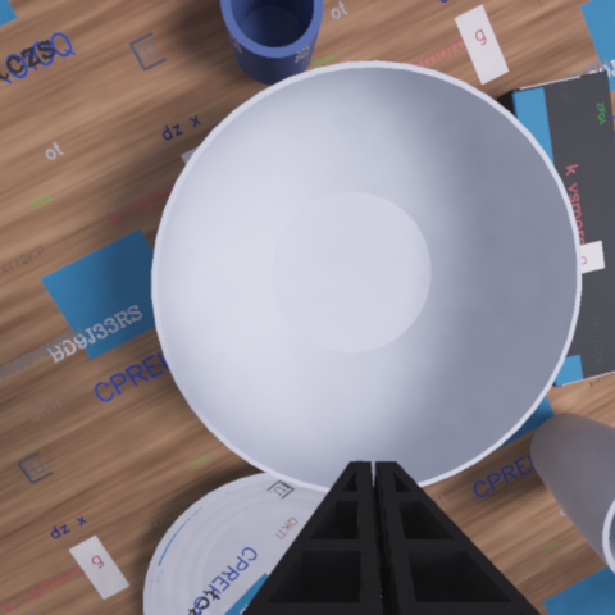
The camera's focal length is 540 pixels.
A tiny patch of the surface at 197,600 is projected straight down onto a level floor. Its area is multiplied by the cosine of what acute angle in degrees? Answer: 21
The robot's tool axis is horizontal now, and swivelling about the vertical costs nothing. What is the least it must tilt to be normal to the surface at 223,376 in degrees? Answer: 27
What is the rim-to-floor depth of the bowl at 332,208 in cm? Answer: 7.2
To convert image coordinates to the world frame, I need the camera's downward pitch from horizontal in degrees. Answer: 80
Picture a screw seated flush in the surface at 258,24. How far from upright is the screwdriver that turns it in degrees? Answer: 0
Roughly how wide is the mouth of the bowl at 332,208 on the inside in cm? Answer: 17.7
